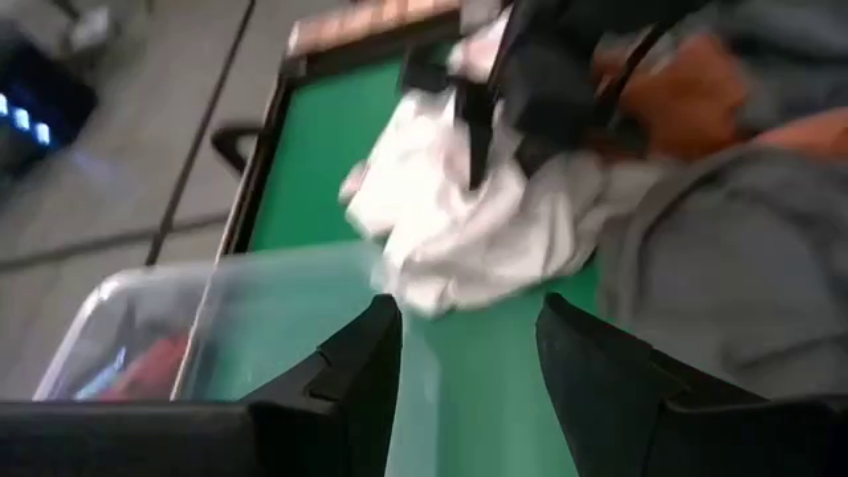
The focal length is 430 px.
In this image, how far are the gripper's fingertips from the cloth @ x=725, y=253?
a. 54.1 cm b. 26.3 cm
b
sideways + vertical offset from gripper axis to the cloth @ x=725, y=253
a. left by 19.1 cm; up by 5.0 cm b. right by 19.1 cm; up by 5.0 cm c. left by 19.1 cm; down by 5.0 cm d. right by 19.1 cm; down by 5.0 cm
d
